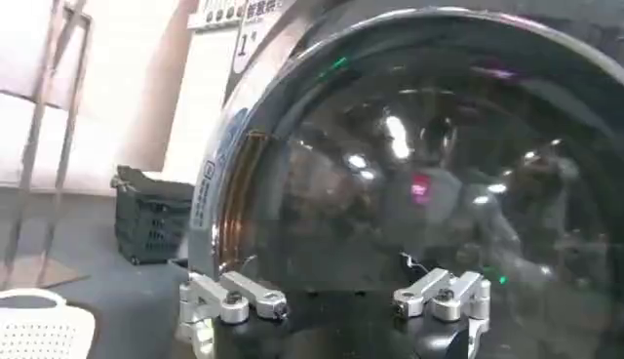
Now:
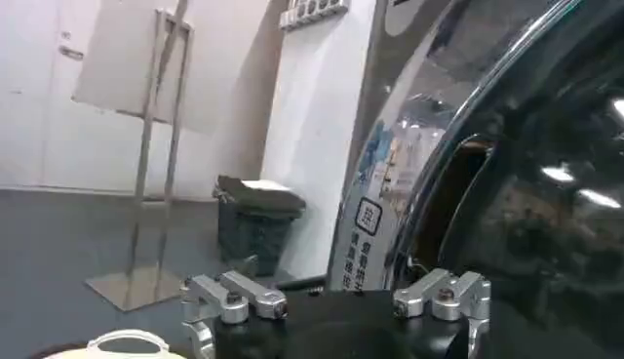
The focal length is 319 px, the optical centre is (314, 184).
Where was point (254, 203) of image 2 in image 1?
[155, 192]
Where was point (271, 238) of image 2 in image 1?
[170, 226]
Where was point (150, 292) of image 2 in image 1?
[34, 277]
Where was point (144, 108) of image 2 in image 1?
[36, 92]
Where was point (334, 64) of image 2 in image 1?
hidden
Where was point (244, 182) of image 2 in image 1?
[144, 173]
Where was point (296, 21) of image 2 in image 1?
[205, 25]
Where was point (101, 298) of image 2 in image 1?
out of view
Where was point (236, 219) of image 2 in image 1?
[135, 207]
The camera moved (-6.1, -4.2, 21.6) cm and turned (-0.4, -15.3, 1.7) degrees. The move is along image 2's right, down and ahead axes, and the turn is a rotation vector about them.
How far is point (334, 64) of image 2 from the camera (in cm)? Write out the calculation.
Match in image 1: hidden, so can't triangulate
Estimated depth ≈ 147.5 cm
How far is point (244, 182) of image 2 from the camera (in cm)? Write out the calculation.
Match in image 1: (144, 173)
Lens distortion: small
With the camera's turn undone = (144, 173) rotated by (0.4, 15.3, -1.7) degrees = (242, 175)
Disparity in y = 175 − 182 = -7 px, too small to triangulate
Estimated depth ≈ 181.9 cm
